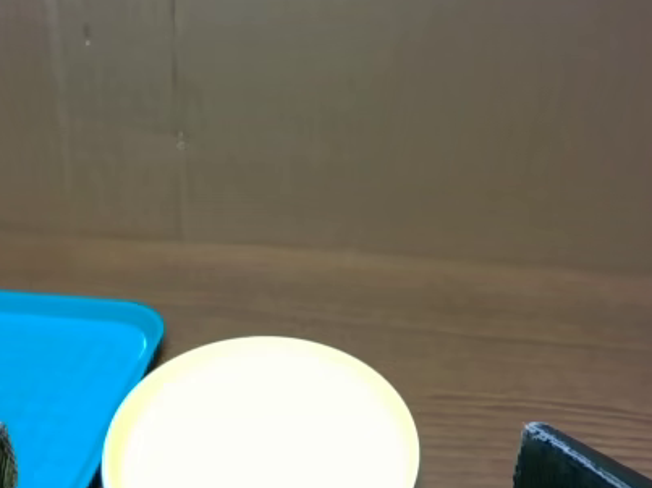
The z-distance from the camera to the point at (185, 249) is 61 centimeters.
The point at (599, 65) sits 56 centimeters from the camera.
Looking at the point at (586, 353) and the point at (372, 283), the camera sits closer to the point at (586, 353).
